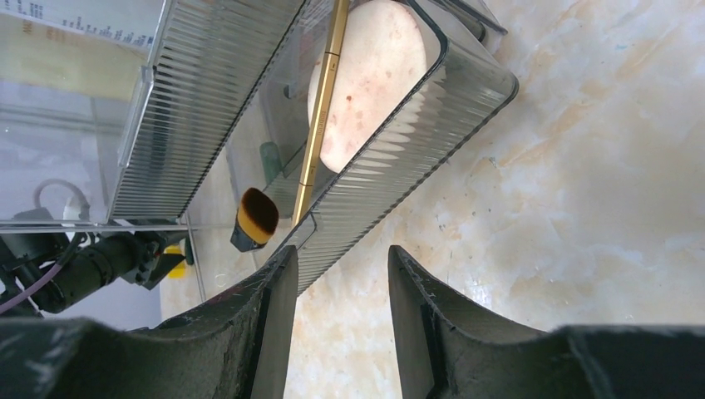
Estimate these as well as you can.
(1) What depth does the camera see the point at column 352, row 344 at? (Unit: millimetres) Just the number.
Solution: 290
(2) From the camera's point of view, which is nearer: the point at column 298, row 314 or the point at column 377, row 174?
Solution: point at column 377, row 174
(3) Depth reading at the point at column 396, row 130? (Unit: millimetres) Just the number.
Solution: 127
